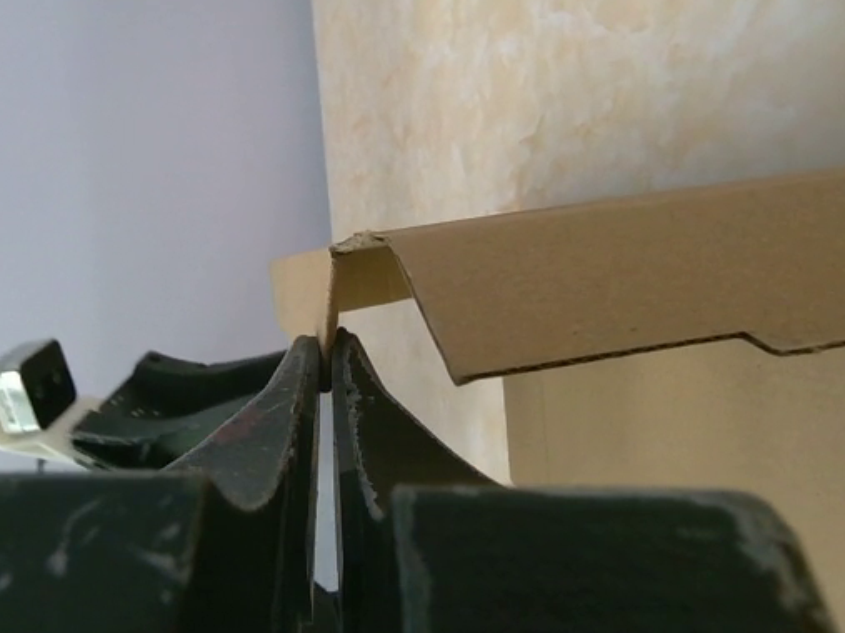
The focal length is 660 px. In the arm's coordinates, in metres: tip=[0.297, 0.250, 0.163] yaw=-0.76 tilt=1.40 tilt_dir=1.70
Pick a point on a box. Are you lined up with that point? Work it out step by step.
Box: pixel (677, 338)
Where the gripper would land if it went straight down: (842, 308)
Gap right in the picture ≈ 0.051 m (measured parallel to the ground, though from here the point appears left of the landing spot)
Gap up in the picture ≈ 0.015 m (measured parallel to the ground, though from here the point appears below the landing spot)
Picture right, in the arm's axes = (cos(yaw), sin(yaw)) = (cos(-0.76), sin(-0.76)) = (0.725, -0.689)
Picture up, in the arm's axes = (-sin(yaw), cos(yaw)) = (0.689, 0.725)
Move = gap right · picture right + gap up · picture up = 0.051 · (0.725, -0.689) + 0.015 · (0.689, 0.725) = (0.047, -0.024) m
Goal = tip + move = (0.297, 0.250) + (0.047, -0.024) = (0.344, 0.226) m
Distance to move = √(0.047² + (-0.024)²) = 0.053 m
Lined up (within 0.02 m)? 0.053 ≥ 0.02, so no
